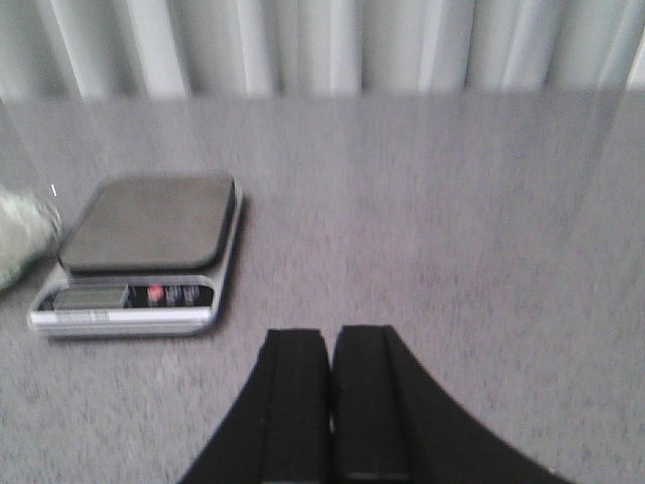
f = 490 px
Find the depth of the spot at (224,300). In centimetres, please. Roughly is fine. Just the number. 43
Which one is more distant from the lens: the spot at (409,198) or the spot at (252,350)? spot at (409,198)
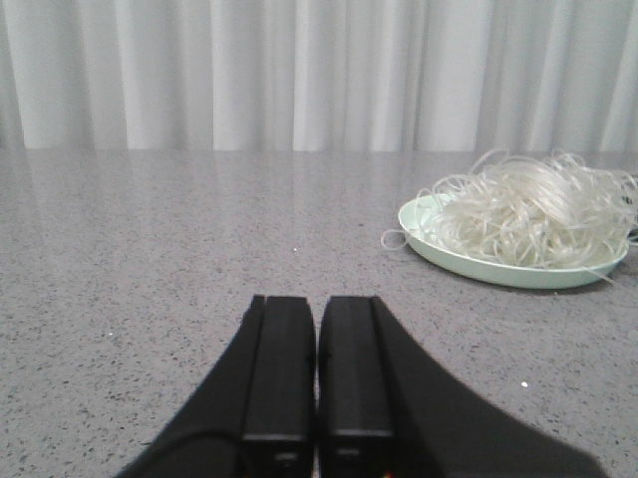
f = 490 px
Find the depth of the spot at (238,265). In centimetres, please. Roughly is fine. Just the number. 39
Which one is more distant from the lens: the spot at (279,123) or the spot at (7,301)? spot at (279,123)
